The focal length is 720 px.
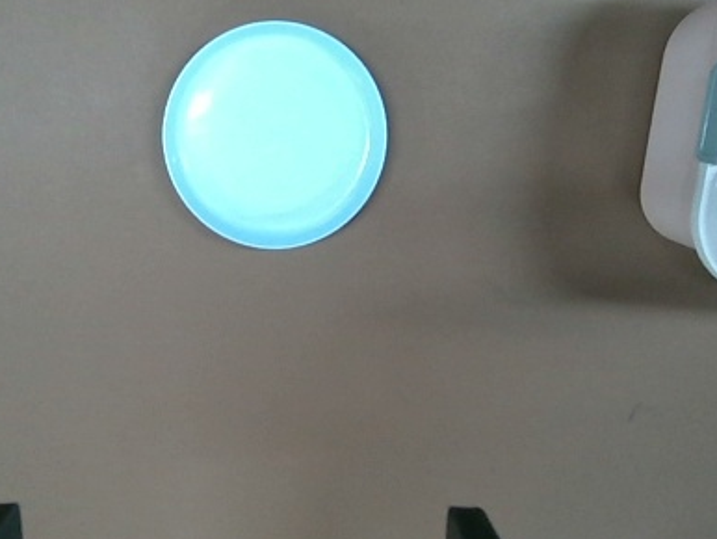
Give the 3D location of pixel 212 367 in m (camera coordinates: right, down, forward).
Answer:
(-0.133, 0.089, 0.644)

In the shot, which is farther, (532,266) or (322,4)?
(532,266)

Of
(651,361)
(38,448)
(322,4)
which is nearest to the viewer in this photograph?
(322,4)

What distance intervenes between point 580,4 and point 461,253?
227 mm

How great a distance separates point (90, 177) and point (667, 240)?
1.667ft

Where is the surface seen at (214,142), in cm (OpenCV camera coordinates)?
(-12.3, -10.8, 60.3)

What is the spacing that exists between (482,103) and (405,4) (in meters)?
0.104

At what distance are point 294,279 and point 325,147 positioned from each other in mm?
118

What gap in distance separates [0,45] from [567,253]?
51.9 centimetres

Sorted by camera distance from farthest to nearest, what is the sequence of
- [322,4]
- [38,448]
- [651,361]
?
1. [651,361]
2. [38,448]
3. [322,4]

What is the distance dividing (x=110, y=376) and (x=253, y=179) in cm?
22.3

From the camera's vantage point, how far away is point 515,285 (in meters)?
0.658

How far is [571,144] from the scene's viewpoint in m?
0.639

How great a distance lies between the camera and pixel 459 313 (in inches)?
25.90

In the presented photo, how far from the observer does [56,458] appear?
2.118 feet

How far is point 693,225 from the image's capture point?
0.514 m

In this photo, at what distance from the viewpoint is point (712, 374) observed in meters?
0.692

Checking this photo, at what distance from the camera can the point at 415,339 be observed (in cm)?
65.8

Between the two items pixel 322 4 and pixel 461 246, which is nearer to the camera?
pixel 322 4

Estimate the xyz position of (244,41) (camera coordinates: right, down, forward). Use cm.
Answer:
(-9.4, -18.6, 58.3)

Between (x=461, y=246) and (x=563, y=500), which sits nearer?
(x=461, y=246)

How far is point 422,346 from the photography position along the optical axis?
660mm

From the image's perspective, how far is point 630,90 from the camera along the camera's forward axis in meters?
0.635
